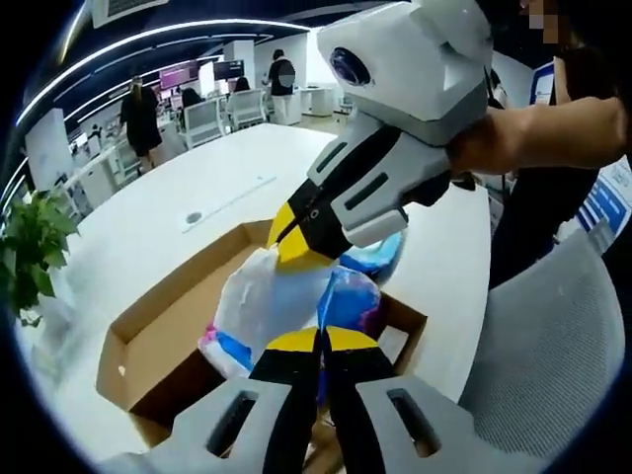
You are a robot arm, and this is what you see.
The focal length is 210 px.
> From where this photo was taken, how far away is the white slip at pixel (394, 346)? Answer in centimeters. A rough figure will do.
18 cm or so.
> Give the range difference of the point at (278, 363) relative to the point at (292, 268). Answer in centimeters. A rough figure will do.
Looks like -6 cm.
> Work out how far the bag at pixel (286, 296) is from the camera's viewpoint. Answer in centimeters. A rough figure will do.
Its depth is about 13 cm.
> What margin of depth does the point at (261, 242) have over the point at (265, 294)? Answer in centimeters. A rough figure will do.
21 cm more distance.
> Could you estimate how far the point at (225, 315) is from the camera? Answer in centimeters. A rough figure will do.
The point at (225, 315) sits about 10 cm away.
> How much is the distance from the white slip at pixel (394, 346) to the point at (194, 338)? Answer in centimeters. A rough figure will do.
I get 24 cm.
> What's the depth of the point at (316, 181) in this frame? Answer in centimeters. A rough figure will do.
I'd say 13 cm.
